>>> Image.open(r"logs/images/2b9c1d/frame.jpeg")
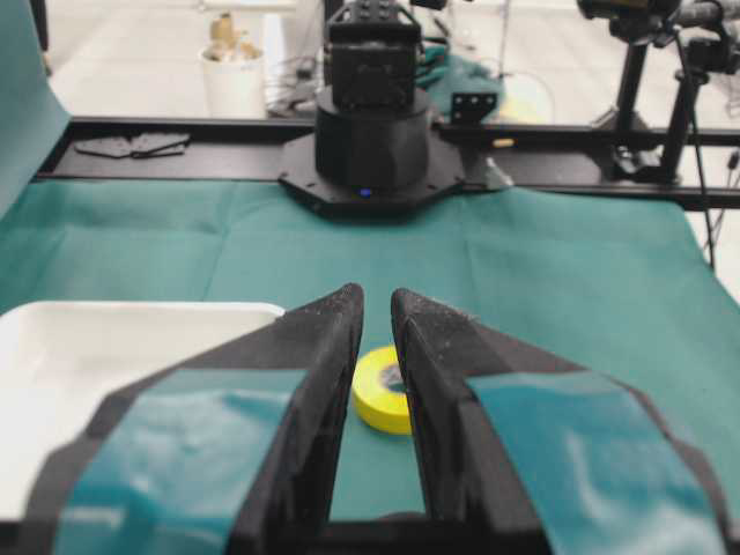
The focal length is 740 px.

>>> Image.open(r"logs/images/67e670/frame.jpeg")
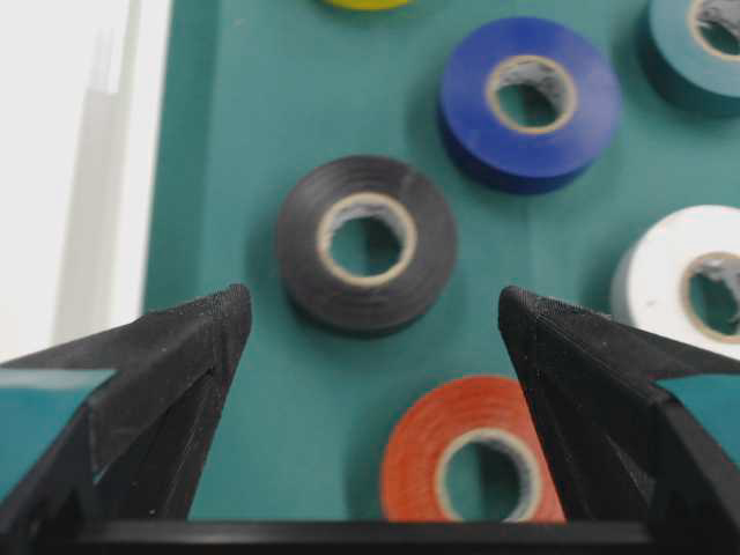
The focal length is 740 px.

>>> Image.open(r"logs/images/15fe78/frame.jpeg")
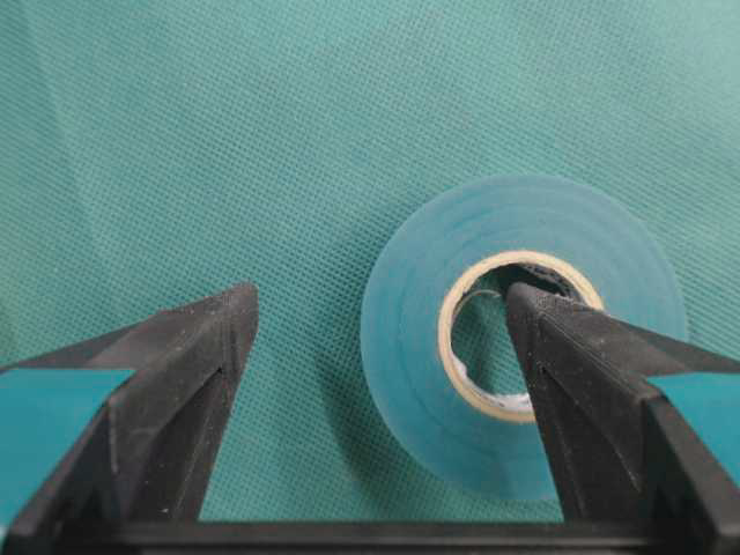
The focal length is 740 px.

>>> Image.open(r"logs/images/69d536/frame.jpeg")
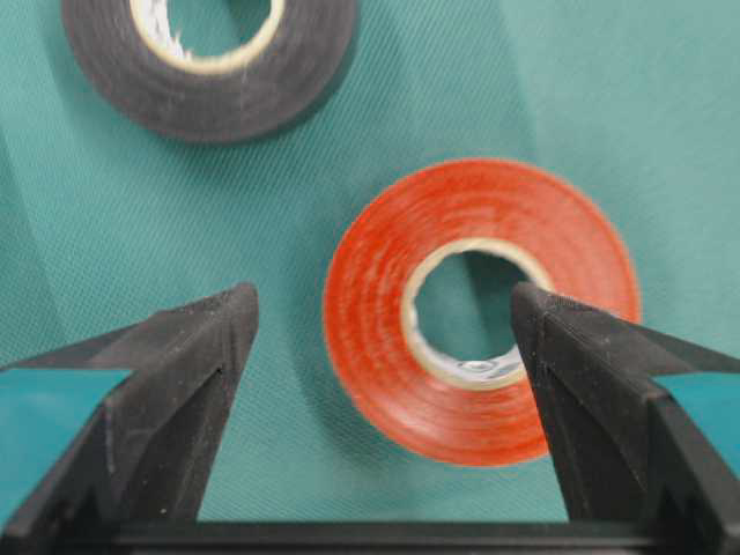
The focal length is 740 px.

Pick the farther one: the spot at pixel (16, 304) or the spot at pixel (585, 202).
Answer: The spot at pixel (16, 304)
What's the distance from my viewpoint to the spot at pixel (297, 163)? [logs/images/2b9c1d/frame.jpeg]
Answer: 819 mm
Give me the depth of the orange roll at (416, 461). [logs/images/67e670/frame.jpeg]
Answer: 259 mm
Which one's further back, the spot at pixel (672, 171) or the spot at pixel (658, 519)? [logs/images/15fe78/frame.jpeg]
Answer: The spot at pixel (672, 171)
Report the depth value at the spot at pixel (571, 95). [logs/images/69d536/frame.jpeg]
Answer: 190 mm
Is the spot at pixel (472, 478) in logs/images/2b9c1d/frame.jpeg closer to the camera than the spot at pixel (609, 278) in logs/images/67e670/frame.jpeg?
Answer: Yes
